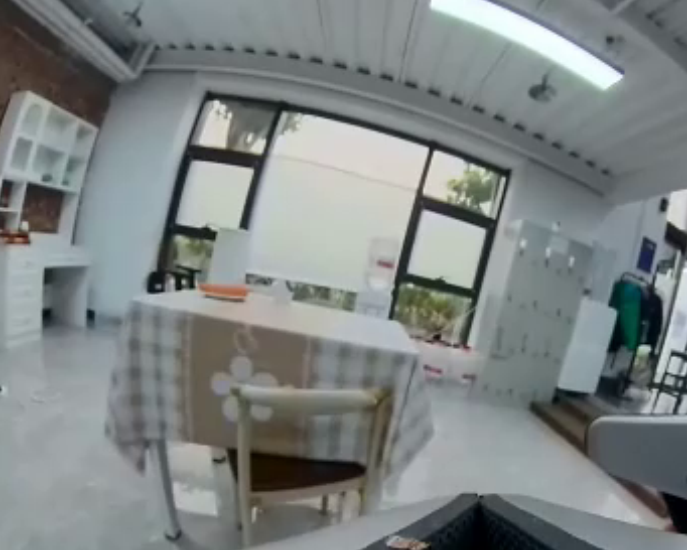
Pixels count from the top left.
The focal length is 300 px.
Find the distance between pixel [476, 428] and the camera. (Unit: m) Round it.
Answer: Approximately 1.92 m.
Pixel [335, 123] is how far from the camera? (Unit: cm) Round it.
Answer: Approximately 355 cm.
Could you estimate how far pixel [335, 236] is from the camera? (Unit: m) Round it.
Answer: Approximately 3.48 m.
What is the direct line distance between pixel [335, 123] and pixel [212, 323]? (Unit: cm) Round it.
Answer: Approximately 328 cm.
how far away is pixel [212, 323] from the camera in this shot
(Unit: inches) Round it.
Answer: Approximately 32 in.
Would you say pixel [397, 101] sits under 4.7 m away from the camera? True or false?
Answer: True.
